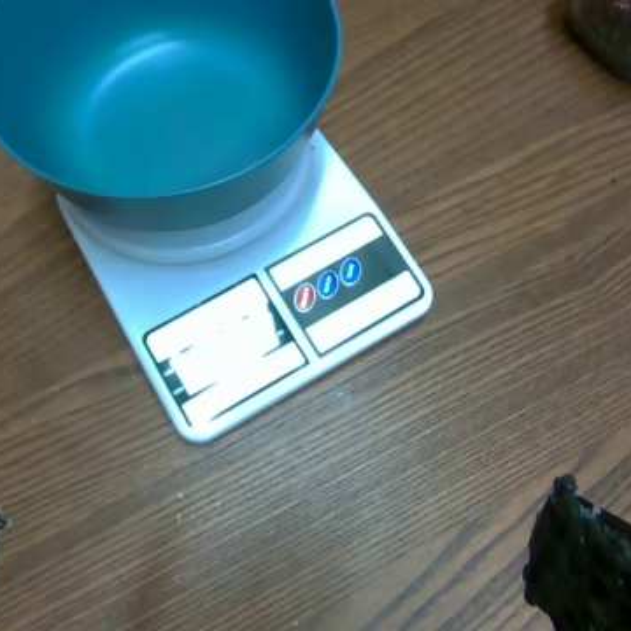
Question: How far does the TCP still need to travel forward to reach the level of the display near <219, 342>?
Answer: roughly 18.4 cm

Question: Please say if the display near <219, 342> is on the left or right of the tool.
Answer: left

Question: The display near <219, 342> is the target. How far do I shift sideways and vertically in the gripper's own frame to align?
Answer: left by 2.6 cm, down by 6.7 cm

